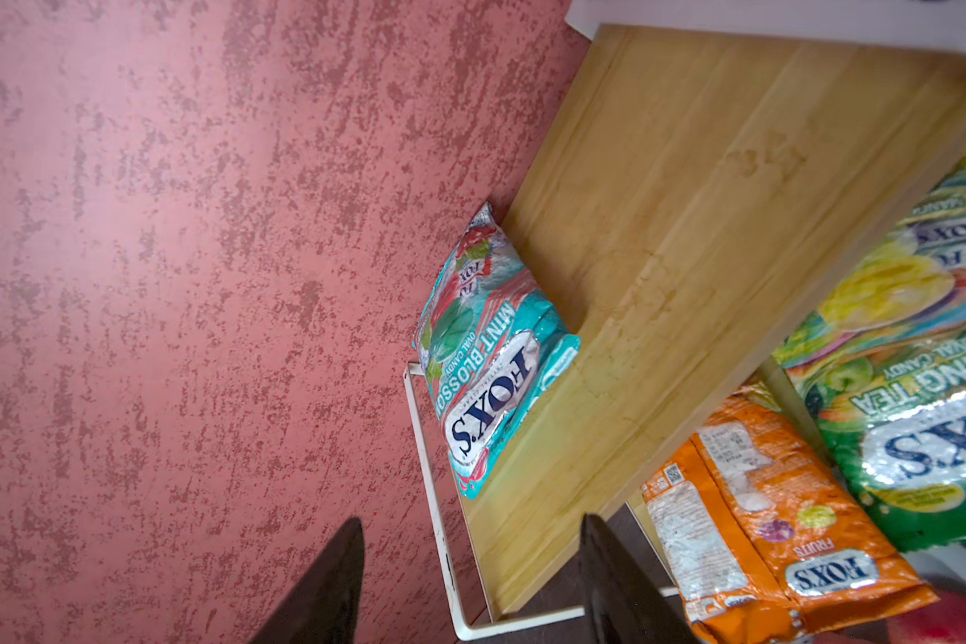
(1) Which side of the orange packet at pixel column 787, row 567, right or left in the camera view, faces away from the pinched packet at pixel column 493, row 343?
Solution: Right.
(2) Would pushing the orange packet at pixel column 787, row 567 toward the pinched packet at pixel column 493, row 343 send it rightward in this image?
Solution: No.
